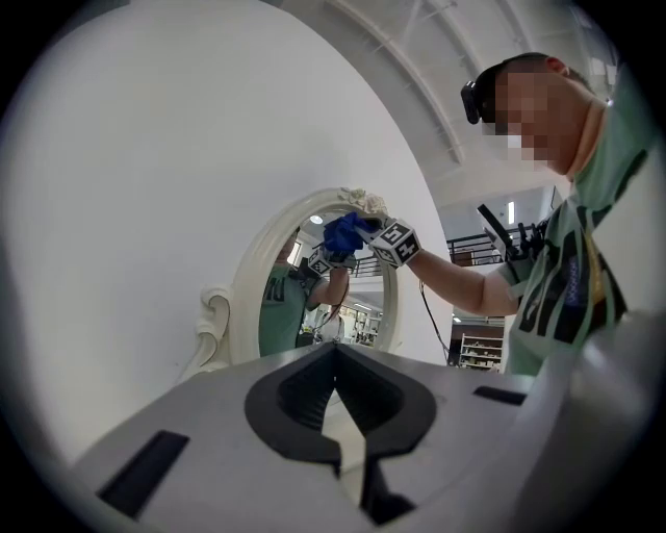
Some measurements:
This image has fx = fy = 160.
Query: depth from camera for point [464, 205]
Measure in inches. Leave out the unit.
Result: 158.2
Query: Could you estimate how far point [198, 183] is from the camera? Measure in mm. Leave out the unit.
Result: 214
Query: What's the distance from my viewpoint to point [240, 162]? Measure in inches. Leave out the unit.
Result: 10.4
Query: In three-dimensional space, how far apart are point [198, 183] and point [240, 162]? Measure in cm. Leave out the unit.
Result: 9.8
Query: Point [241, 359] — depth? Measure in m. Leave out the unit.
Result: 0.216
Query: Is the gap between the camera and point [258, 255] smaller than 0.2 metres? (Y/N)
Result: N
